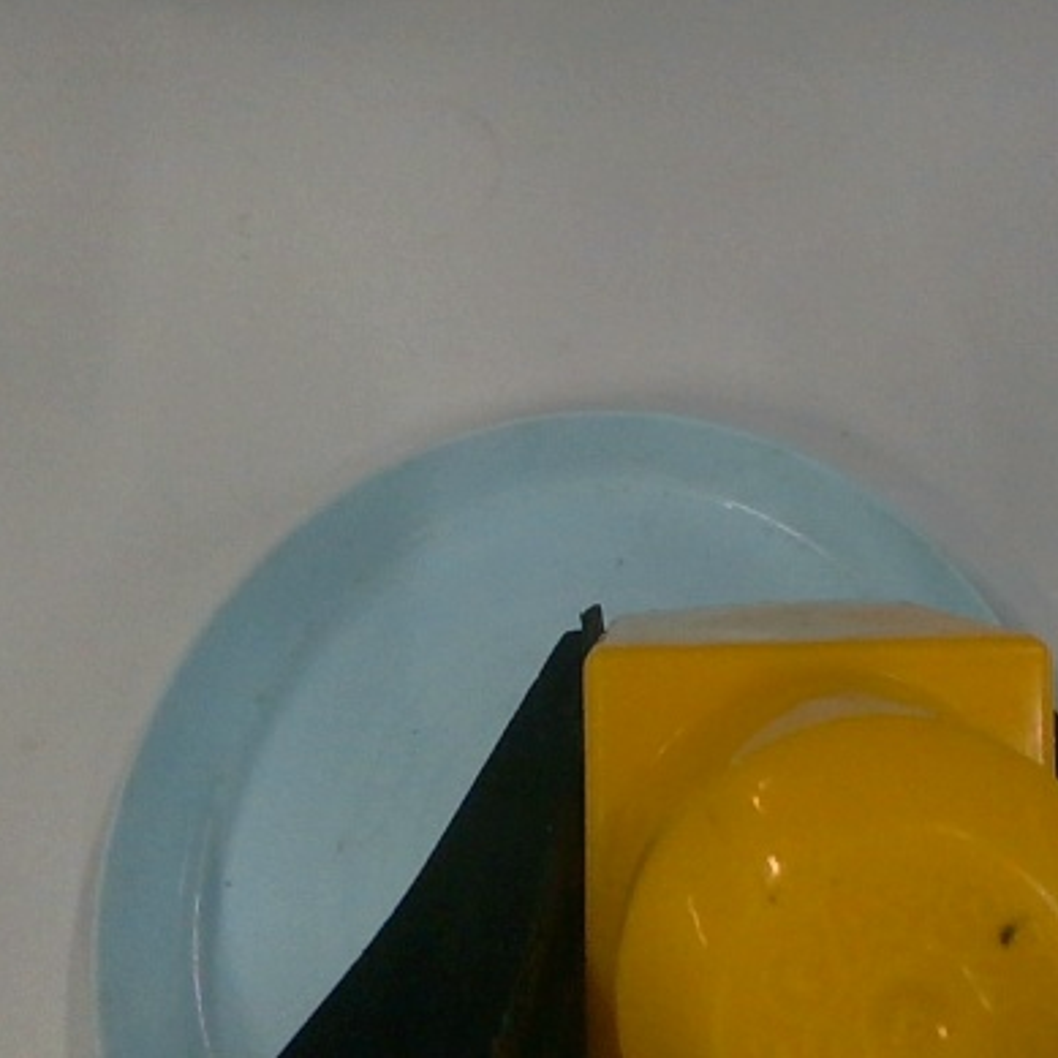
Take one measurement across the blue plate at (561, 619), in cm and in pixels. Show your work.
True size ≈ 16.3 cm
Edge pixels: (99, 902), (814, 465)
Size in pixels = √((814 - 99)² + (902 - 465)²) = 838 px
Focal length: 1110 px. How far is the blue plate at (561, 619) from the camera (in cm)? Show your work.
Distance = focal length × true size / size in pixels = 1110 × 16.3 / 838 = 21.6 cm
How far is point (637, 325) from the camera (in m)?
0.282
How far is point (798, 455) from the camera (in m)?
0.243
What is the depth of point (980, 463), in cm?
26.1
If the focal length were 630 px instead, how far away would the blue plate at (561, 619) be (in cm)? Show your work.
Distance = focal length × true size / size in pixels = 630 × 16.3 / 838 = 12.3 cm
